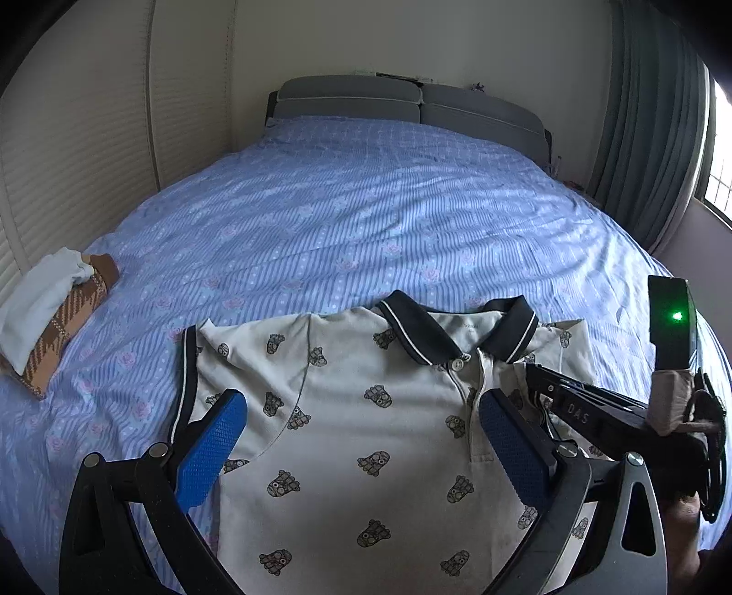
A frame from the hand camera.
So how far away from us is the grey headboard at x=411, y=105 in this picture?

1.322m

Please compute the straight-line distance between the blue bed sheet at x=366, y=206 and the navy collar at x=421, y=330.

0.295m

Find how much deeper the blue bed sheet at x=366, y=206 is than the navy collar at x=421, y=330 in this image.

0.217m

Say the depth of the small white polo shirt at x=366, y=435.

0.192m

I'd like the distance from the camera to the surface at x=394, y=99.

1.310m

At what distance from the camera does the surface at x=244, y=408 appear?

0.108m

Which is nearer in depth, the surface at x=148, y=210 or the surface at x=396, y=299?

the surface at x=396, y=299

